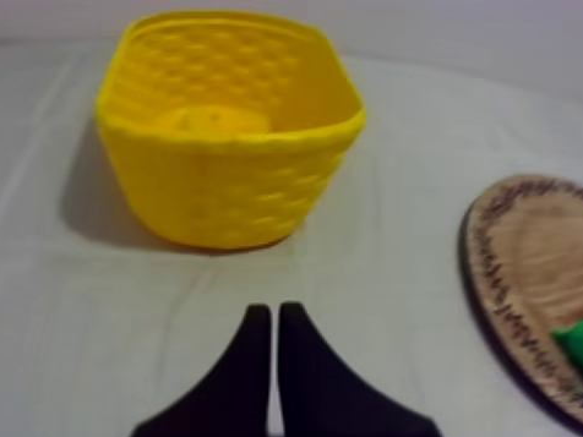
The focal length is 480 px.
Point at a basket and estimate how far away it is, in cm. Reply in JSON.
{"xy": [223, 184], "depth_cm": 31.1}
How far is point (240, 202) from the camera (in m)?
0.328
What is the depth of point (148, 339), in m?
0.315
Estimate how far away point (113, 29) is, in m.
0.630
